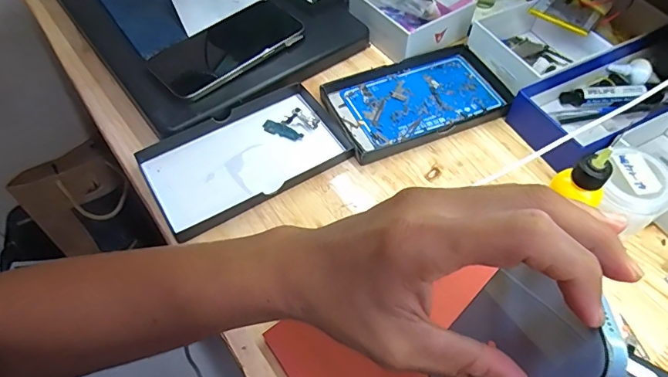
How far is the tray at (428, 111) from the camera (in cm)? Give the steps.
Edge pixels: (340, 126), (492, 72)
Physical size ≈ 16.4 cm
Size in pixels = √((492 - 340)² + (126 - 72)²) = 161 px
Focal length ≈ 450 px
Distance from the camera = focal length × physical size / size in pixels = 450 × 16.4 / 161 = 45.8 cm
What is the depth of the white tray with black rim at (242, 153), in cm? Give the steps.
Edge pixels: (155, 200), (328, 113)
Physical size ≈ 17.6 cm
Size in pixels = √((328 - 155)² + (200 - 113)²) = 194 px
Distance from the camera = focal length × physical size / size in pixels = 450 × 17.6 / 194 = 40.8 cm
